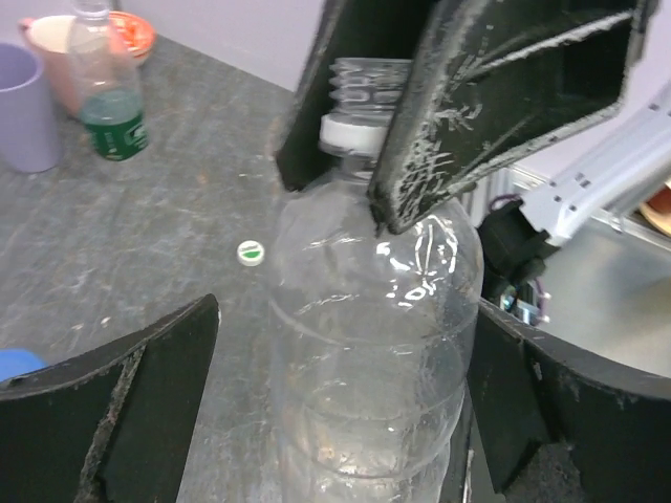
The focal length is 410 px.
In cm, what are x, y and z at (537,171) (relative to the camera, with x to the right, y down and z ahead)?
(36.6, -15.3, 76.5)

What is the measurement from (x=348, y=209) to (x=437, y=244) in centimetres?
2.2

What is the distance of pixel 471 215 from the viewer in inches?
26.13

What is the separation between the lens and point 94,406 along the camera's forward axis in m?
0.074

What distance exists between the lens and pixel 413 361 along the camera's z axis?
100mm

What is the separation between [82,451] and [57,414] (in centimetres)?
1.1

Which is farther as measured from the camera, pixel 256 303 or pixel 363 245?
pixel 256 303

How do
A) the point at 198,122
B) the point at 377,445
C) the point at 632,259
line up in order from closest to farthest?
the point at 377,445 < the point at 198,122 < the point at 632,259

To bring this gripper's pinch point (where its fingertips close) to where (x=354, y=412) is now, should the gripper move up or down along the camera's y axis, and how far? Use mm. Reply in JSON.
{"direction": "down", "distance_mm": 23}

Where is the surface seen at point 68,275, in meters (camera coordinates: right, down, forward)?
(-0.301, 0.025, 0.448)

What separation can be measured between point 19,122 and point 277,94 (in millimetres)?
388

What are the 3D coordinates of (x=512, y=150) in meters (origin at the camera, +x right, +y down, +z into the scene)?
(0.042, -0.026, 0.102)

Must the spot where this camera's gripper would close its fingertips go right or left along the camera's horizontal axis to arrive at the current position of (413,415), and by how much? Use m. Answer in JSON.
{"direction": "right", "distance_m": 0.021}

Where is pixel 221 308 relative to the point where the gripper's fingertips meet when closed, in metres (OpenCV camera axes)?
(-0.136, 0.046, 0.323)

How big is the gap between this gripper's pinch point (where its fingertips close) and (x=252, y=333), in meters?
0.339

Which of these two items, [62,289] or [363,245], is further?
[62,289]

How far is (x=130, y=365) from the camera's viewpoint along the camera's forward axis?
0.087 m

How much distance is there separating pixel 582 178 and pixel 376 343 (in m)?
0.416

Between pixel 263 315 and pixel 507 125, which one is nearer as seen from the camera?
pixel 507 125

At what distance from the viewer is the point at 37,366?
19.8 centimetres

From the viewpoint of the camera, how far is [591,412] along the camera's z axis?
71 mm

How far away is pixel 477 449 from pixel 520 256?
21.9 centimetres

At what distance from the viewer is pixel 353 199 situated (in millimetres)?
93

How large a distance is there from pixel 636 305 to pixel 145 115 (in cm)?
81.4

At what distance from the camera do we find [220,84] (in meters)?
0.696

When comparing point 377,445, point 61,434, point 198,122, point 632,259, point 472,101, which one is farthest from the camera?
point 632,259

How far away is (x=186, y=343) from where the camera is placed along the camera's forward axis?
11.8cm
